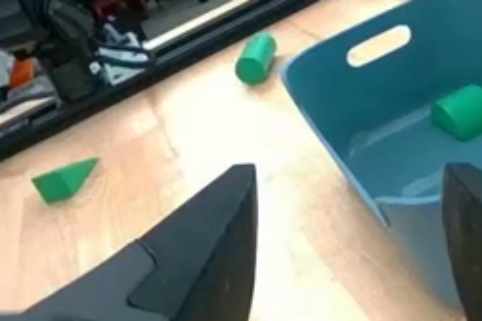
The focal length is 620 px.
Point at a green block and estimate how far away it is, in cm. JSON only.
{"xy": [58, 184], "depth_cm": 54.4}
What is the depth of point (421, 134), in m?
0.418
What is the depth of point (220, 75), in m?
0.677
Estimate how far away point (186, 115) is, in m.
0.612
